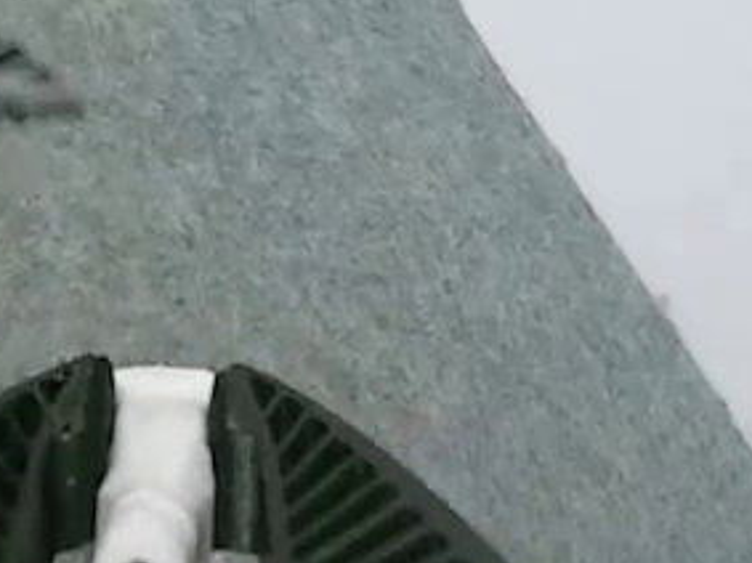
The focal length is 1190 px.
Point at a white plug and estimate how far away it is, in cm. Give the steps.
Location: (155, 503)
Endpoints: (98, 501), (214, 508)
Apparent size = √((214 - 98)² + (508 - 501)²) = 116 px
True size ≈ 1.1 cm
Distance from the camera = focal length · true size / apparent size = 1190 · 1.1 / 116 = 11.3 cm
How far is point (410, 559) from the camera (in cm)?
9.2
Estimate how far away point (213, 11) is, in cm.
44.7
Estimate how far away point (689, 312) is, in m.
0.476
